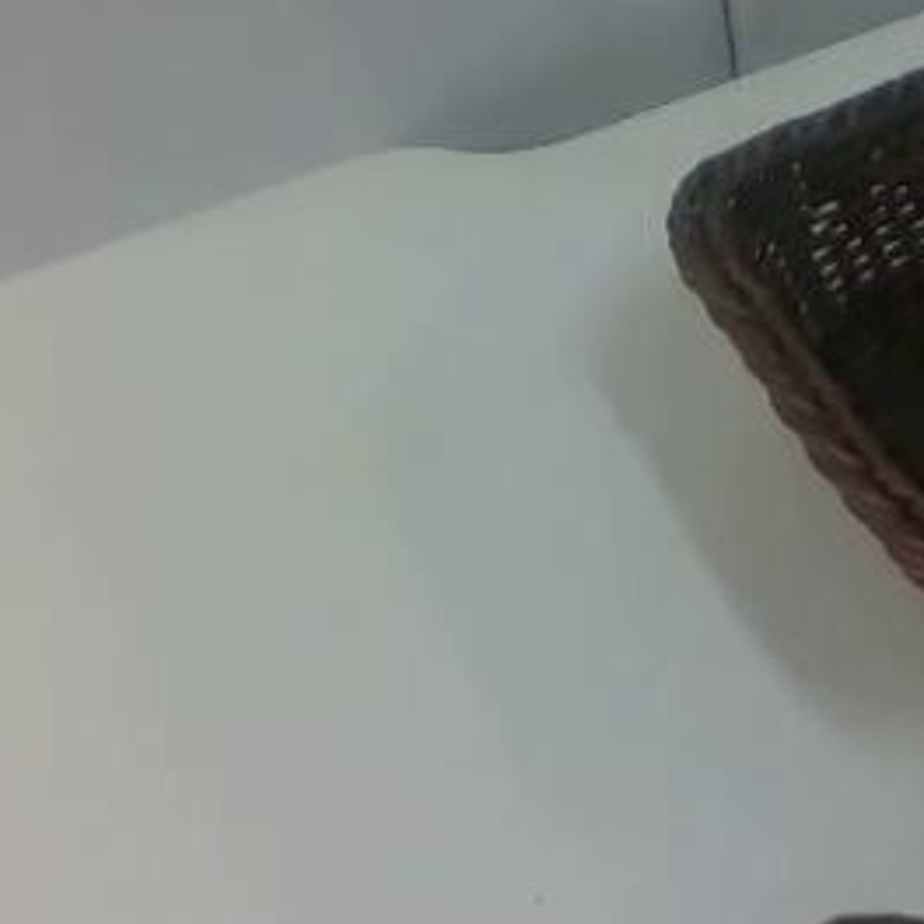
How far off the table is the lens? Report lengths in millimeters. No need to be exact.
about 445 mm

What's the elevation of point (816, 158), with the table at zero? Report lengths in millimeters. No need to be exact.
about 66 mm

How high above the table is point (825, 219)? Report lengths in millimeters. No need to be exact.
about 48 mm

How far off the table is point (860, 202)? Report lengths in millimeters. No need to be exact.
about 50 mm

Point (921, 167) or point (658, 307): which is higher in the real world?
point (921, 167)

